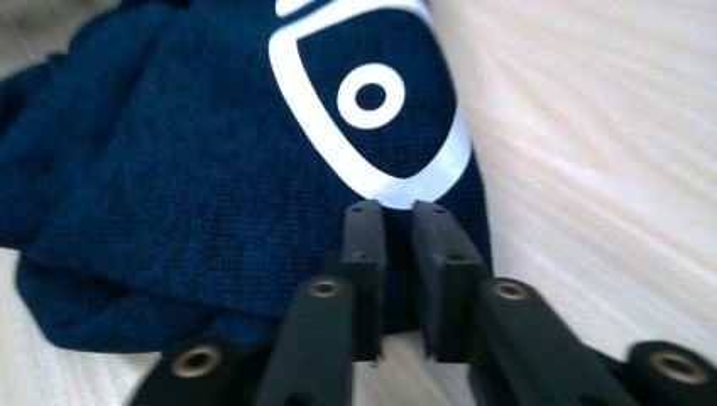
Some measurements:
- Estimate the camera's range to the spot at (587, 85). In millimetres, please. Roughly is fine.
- 159 mm
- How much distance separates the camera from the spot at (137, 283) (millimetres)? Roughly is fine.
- 105 mm
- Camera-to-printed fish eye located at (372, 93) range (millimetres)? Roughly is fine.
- 147 mm
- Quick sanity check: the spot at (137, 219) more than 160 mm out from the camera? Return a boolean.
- false
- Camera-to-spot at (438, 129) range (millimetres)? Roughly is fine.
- 131 mm
